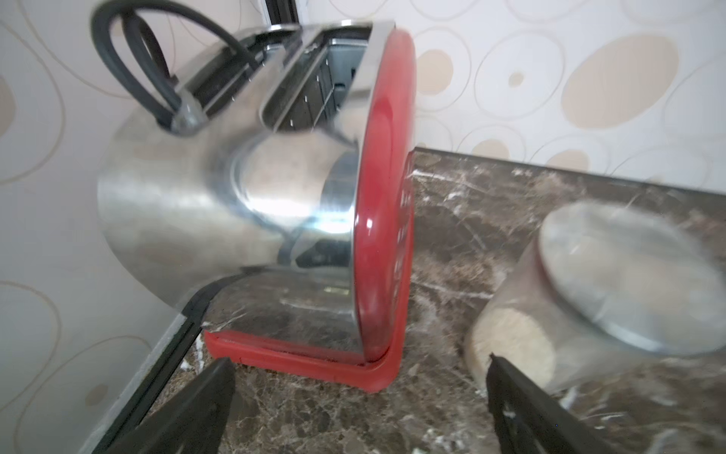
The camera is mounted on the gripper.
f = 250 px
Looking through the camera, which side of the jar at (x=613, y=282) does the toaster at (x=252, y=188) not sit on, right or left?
right

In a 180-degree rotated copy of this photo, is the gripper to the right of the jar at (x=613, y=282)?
yes

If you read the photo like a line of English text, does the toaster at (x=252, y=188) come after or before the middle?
before

